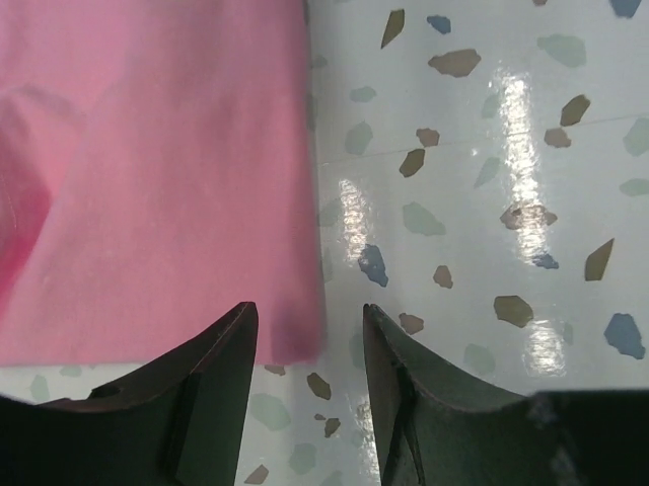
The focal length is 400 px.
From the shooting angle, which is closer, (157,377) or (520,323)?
(157,377)

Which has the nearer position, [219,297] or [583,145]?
[583,145]

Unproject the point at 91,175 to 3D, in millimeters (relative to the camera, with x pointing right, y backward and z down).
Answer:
(-114, -186, -34)

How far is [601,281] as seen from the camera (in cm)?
15.6

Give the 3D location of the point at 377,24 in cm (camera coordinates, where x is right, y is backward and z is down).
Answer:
(2.1, -17.6, -10.0)

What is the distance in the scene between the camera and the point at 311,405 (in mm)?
181

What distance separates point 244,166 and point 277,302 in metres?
0.064

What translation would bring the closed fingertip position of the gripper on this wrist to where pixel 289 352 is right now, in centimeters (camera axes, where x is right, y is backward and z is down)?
(-1.1, -3.2, 2.4)

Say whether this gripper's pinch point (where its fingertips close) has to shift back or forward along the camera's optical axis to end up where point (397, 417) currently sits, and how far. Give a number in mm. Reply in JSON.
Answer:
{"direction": "back", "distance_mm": 70}

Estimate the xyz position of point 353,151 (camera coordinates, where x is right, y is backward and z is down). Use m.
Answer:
(0.010, -0.178, -0.043)

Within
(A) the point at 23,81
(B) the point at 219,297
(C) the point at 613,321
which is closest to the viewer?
(C) the point at 613,321

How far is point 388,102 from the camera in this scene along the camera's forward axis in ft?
0.573

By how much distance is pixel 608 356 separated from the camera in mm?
155

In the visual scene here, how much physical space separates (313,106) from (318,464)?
165mm

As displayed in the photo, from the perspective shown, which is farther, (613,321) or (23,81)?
(23,81)

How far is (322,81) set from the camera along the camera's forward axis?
0.181 m

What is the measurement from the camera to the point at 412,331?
17.2 cm

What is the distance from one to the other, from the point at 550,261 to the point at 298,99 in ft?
0.424

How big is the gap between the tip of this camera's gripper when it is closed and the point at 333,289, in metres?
0.033

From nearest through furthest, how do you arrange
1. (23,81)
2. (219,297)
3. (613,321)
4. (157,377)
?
(157,377) < (613,321) < (219,297) < (23,81)

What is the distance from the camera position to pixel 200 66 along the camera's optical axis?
18.0 cm

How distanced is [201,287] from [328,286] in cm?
6.1

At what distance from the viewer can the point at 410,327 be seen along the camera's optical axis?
172 millimetres

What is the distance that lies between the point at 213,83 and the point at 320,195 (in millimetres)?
71

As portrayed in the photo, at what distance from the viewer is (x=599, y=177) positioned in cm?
15.6

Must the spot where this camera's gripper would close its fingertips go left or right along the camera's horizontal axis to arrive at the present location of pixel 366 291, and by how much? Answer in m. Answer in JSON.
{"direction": "right", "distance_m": 0.024}

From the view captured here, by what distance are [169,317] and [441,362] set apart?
144 millimetres
